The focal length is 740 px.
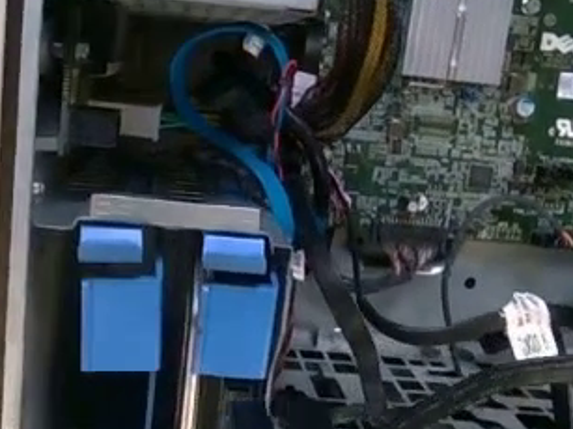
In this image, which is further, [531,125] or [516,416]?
[531,125]

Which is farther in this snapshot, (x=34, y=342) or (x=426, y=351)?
(x=426, y=351)

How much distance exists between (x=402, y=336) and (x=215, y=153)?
6.08 inches

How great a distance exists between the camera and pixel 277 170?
0.245 meters

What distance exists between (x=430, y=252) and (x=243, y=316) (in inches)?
6.59

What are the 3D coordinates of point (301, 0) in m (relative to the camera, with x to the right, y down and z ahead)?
(0.003, -0.050, 0.174)

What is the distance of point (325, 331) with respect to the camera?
0.362 m

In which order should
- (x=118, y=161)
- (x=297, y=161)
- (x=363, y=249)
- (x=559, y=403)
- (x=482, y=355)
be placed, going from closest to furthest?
1. (x=118, y=161)
2. (x=297, y=161)
3. (x=559, y=403)
4. (x=363, y=249)
5. (x=482, y=355)

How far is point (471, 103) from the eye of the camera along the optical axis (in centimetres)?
33.5

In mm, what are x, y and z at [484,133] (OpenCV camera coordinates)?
(88, -37, 340)

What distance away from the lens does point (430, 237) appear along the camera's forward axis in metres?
0.344

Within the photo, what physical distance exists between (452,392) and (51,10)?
143mm

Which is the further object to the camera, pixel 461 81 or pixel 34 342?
pixel 461 81

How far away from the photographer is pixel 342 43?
0.825 feet

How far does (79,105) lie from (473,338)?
0.237 meters

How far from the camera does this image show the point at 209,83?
0.258 m

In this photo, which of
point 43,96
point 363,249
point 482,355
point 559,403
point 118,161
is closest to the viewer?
point 43,96

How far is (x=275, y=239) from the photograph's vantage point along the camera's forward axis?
0.651 feet

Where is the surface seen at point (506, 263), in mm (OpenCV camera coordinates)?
(106, 24, 369)

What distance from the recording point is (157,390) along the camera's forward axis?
0.239 metres

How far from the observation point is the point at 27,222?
173 millimetres

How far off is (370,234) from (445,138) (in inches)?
2.13

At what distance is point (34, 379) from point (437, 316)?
0.690 ft
